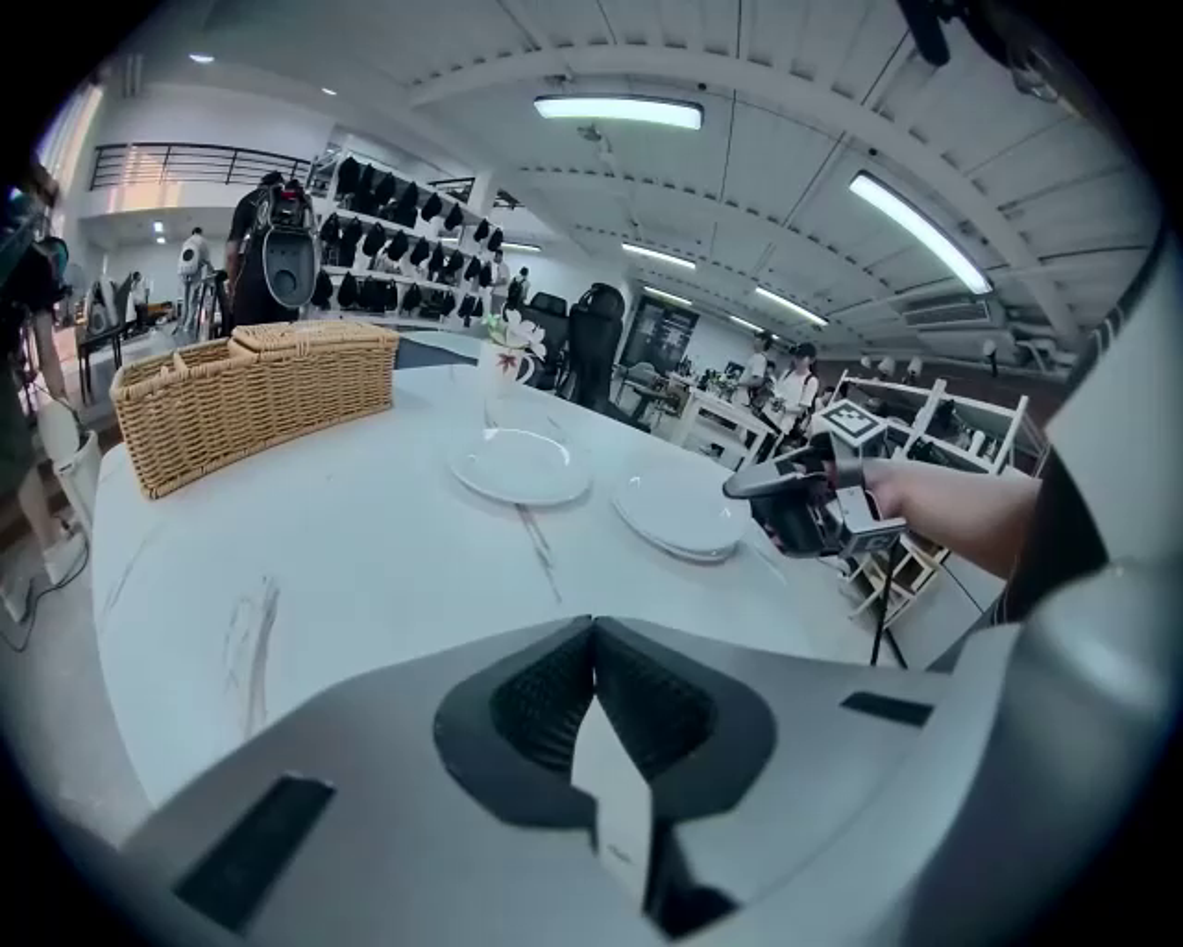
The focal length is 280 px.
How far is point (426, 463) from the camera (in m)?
0.25
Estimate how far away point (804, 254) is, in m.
2.31
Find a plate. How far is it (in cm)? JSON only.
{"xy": [511, 465], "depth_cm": 29.9}
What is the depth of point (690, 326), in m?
4.46
